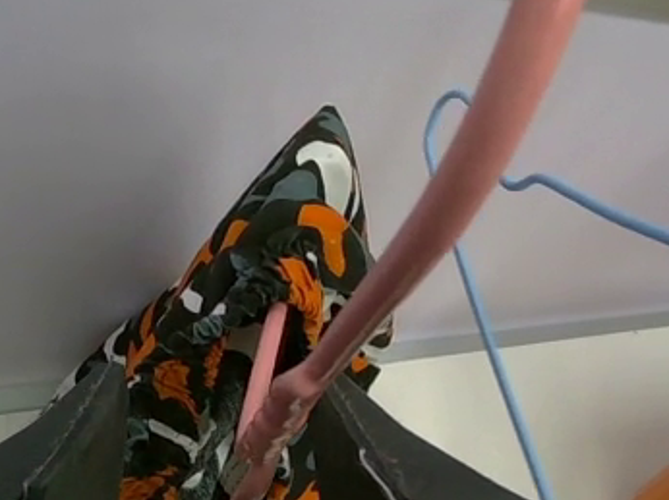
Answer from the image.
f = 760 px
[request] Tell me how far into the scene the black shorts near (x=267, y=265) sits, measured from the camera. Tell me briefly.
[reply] 7 inches.
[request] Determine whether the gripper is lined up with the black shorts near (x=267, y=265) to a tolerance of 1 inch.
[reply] Yes.
